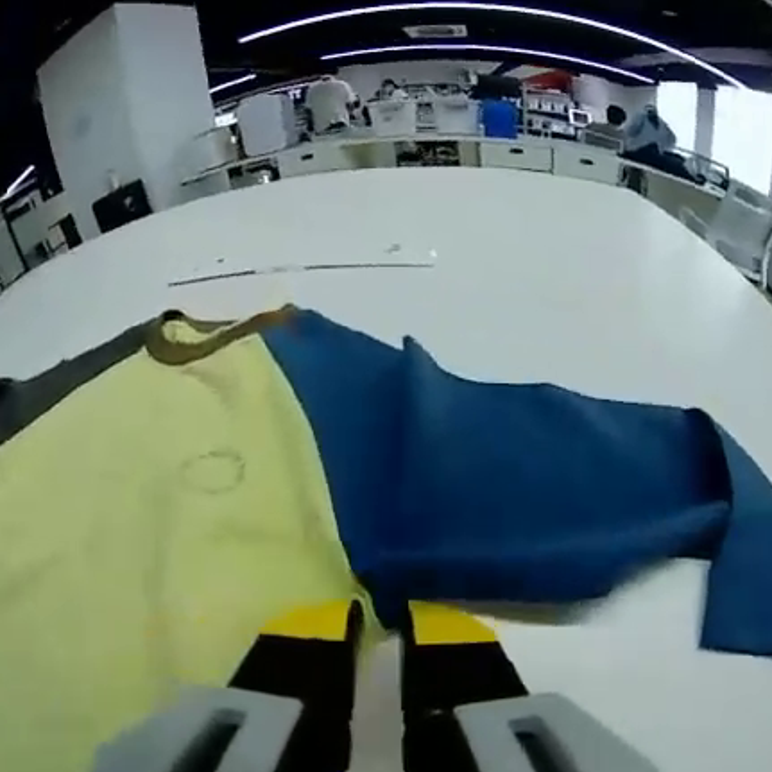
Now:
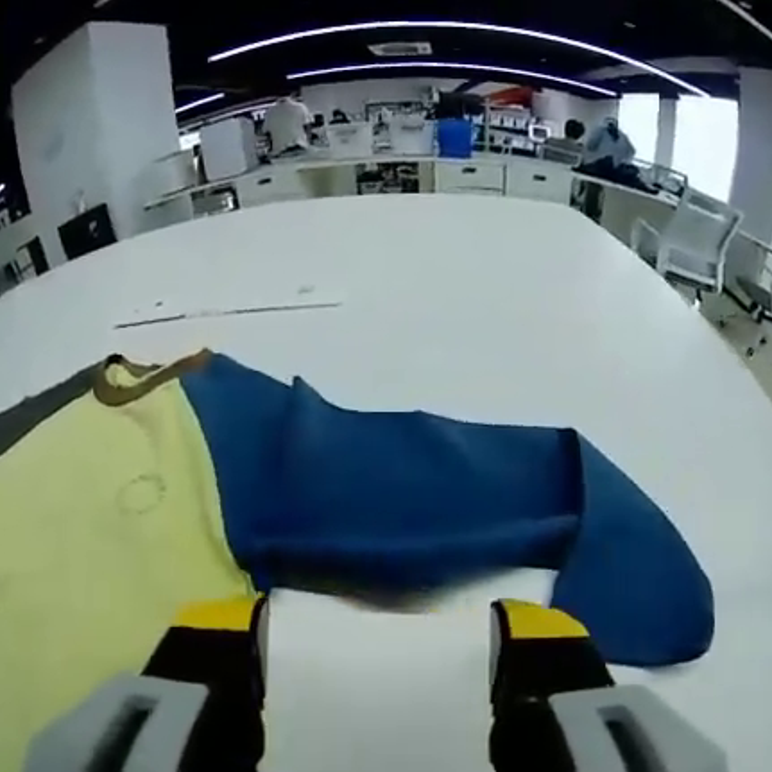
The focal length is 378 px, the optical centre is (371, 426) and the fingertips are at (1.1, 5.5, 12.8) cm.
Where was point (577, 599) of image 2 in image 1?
[727, 591]
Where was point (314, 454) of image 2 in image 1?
[438, 428]
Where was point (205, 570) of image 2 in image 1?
[302, 563]
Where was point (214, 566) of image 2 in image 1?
[312, 560]
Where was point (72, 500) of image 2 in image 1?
[120, 478]
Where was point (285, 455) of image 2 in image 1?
[405, 429]
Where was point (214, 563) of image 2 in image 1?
[311, 555]
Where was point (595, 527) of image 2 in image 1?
[739, 515]
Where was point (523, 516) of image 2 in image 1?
[672, 505]
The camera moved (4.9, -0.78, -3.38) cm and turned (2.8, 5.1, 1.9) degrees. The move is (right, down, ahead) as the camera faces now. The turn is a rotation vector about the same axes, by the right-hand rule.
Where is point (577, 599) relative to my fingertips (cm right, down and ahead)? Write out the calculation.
Match in image 1: (727, 591)
Lens distortion: too large to triangulate
Depth by eye ~ 13.5 cm
Right of the camera ~ 9.0 cm
Down from the camera ~ 7.5 cm
Offset = (right, down, depth) - fingertips = (9.0, 7.5, 13.5) - (1.1, 5.5, 12.8) = (7.9, 2.0, 0.7) cm
Between the fingers? no
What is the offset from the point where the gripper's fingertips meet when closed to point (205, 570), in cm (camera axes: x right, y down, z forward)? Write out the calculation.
Match in image 1: (302, 563)
Lens distortion: too large to triangulate
Depth by eye ~ 15.4 cm
Right of the camera ~ -7.7 cm
Down from the camera ~ 6.7 cm
Offset = (right, down, depth) - fingertips = (-7.7, 6.7, 15.4) - (1.1, 5.5, 12.8) = (-8.8, 1.2, 2.6) cm
Between the fingers? no
